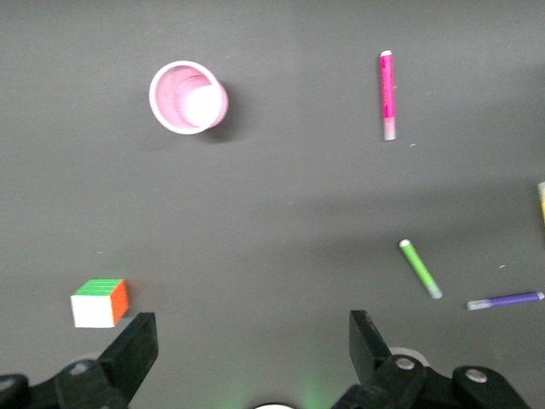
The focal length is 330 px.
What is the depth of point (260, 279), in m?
0.596
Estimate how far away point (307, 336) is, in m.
0.627
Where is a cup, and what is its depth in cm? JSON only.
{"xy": [188, 96], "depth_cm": 51.1}
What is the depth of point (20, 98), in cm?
51.2
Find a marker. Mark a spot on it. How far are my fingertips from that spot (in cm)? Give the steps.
Where the fingertips would meet: at (254, 333), depth ≈ 16.4 cm
Marker: at (387, 95), depth ≈ 51.1 cm
Ahead = object depth - fingertip depth = 51.1 - 16.4 = 34.7 cm
Right of the fingertips ≈ 18.6 cm
Down from the fingertips ≈ -23.8 cm
Distance = √(ahead² + right² + down²) = √(34.7² + 18.6² + (-23.8)²) = 46.0 cm
